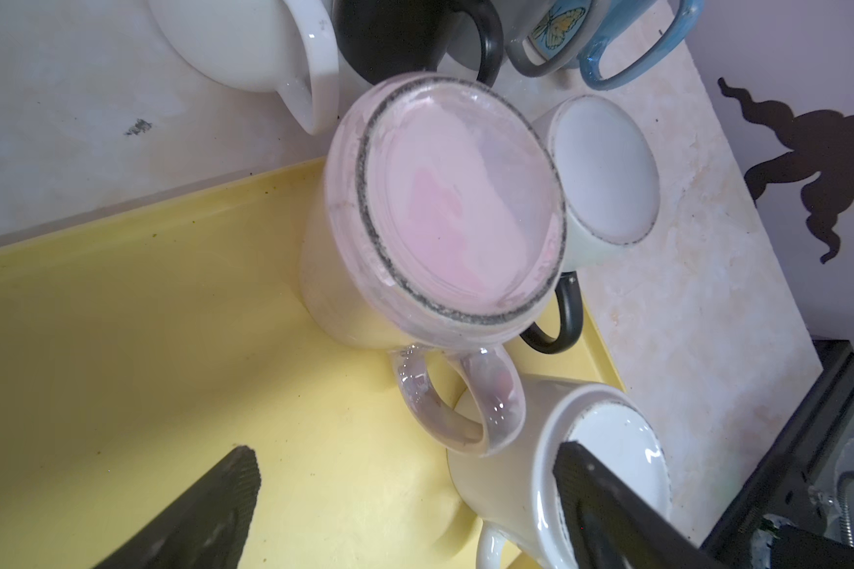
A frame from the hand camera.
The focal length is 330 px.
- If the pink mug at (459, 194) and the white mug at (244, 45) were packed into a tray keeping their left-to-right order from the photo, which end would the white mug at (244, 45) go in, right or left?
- left
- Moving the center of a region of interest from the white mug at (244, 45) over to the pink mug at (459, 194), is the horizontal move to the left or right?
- right
